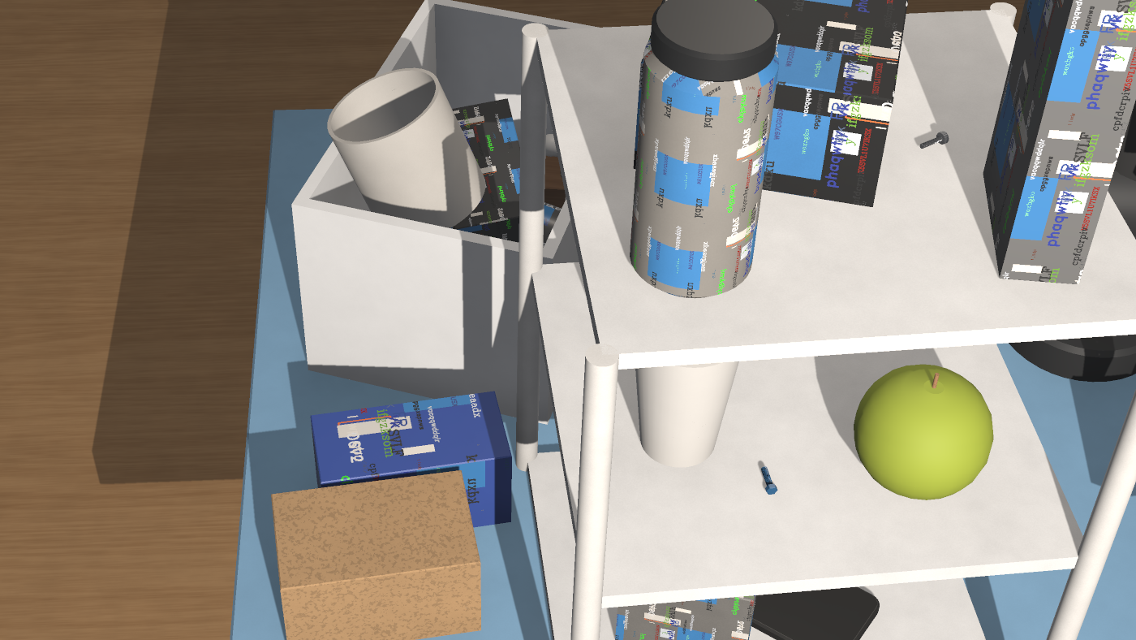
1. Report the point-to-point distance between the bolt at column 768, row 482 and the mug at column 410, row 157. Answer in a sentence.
The direct distance between the bolt at column 768, row 482 and the mug at column 410, row 157 works out to 40.0 centimeters.
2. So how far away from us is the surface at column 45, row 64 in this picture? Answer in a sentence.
The range from the camera to the surface at column 45, row 64 is 307.8 centimeters.
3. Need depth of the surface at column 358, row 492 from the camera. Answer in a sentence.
The camera is separated from the surface at column 358, row 492 by 118.5 centimeters.
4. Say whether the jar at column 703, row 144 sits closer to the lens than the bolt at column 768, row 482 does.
yes
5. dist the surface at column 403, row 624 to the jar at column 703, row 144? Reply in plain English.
Straight-line distance, the surface at column 403, row 624 to the jar at column 703, row 144: 50.3 centimeters.
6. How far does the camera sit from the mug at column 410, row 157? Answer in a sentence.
The mug at column 410, row 157 appears at a camera distance of 126.7 centimeters.
